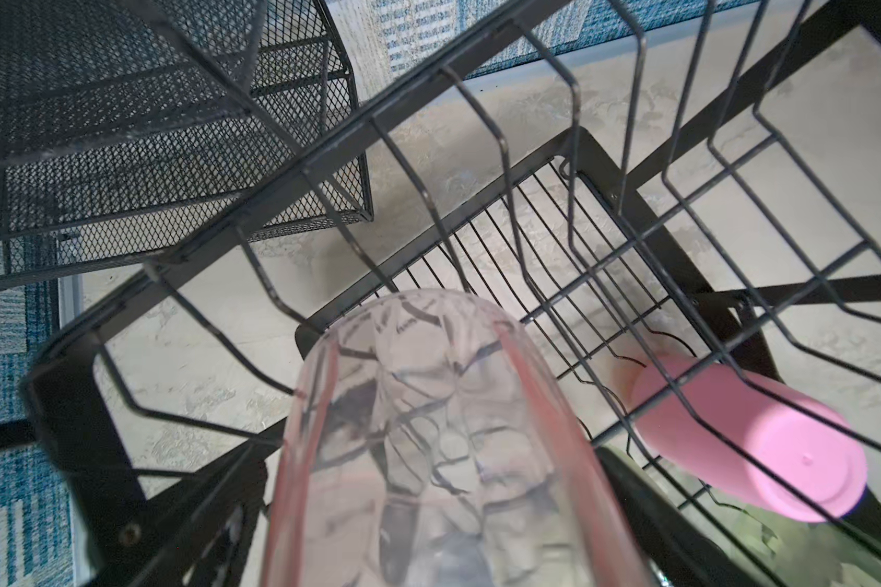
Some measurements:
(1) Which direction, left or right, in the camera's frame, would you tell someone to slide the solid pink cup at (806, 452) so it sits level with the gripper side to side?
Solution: Left
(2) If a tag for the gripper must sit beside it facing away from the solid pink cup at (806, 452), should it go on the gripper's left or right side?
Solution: Left
